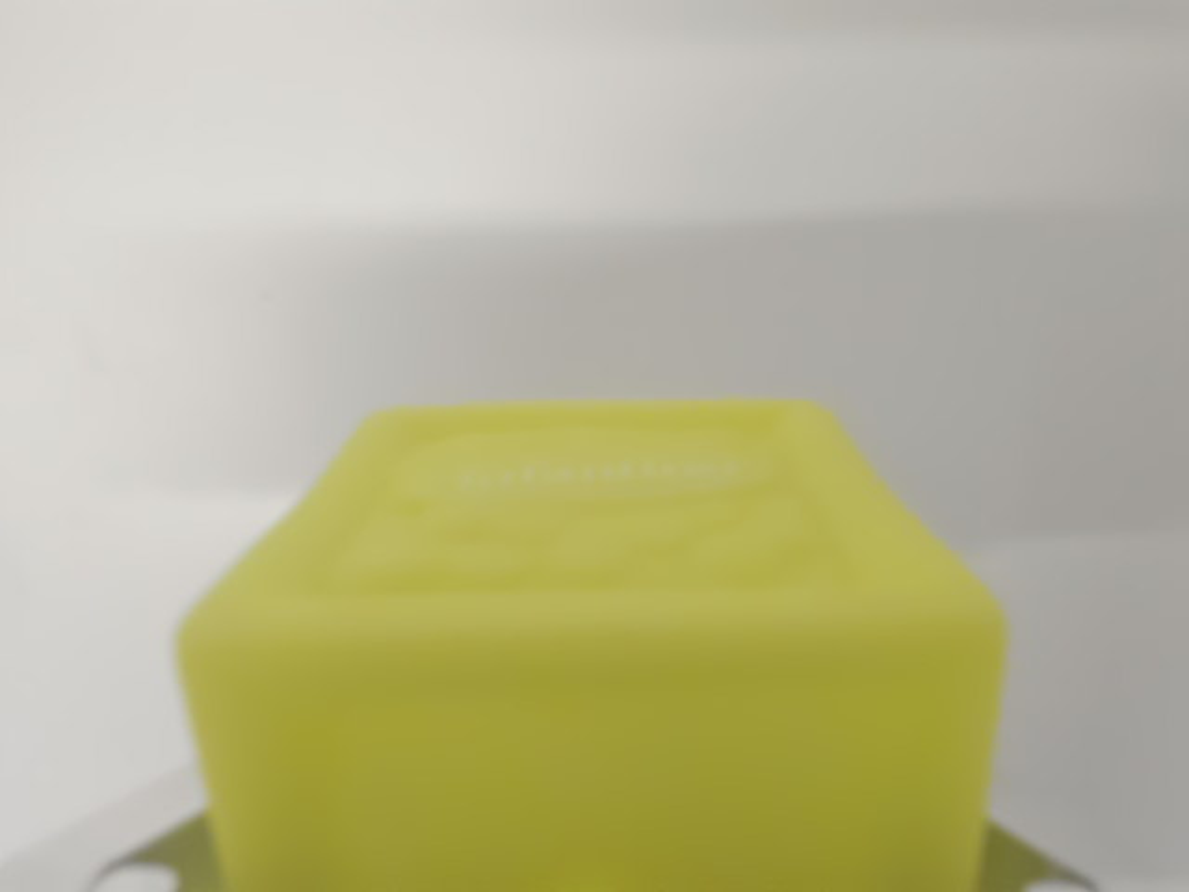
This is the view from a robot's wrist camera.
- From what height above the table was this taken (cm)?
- ~15.6 centimeters
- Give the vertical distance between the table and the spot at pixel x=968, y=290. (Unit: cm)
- ~0.0 centimeters
